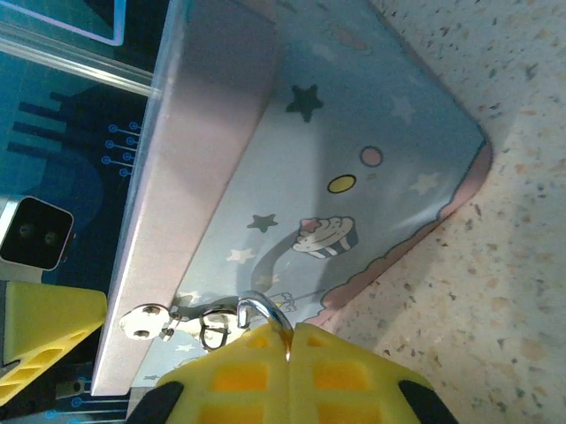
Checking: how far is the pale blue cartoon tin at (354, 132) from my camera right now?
Roughly 66 mm.
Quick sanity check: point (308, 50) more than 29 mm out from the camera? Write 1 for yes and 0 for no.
1
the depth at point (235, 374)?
Maybe 73 mm.
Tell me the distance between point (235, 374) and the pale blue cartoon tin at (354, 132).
Roughly 55 mm in a straight line.
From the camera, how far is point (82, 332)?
It's 154 mm away.
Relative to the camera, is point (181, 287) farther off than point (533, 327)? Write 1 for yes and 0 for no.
1
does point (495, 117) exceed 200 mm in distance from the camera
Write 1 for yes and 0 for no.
0
